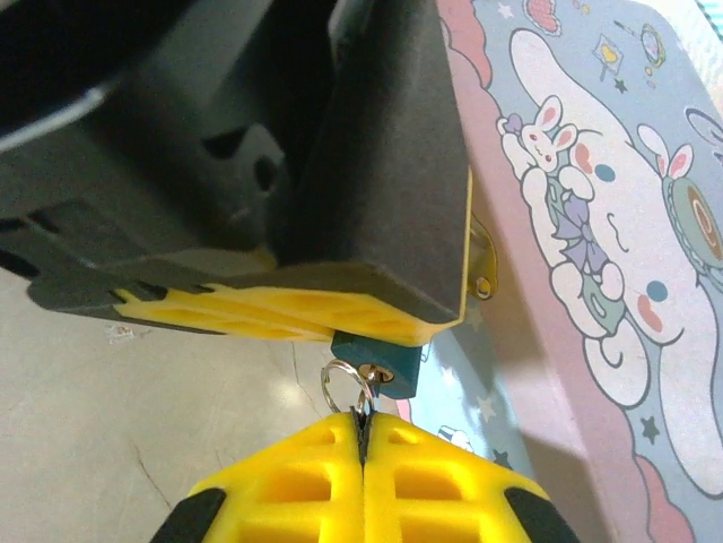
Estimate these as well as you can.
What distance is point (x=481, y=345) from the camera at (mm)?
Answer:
112 millimetres.
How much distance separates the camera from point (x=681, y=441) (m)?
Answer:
0.103 metres.
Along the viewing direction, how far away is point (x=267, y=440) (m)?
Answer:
0.134 metres.
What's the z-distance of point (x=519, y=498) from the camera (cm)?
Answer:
6.1 centimetres.
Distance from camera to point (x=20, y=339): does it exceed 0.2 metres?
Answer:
No.
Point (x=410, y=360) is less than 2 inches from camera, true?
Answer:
No.
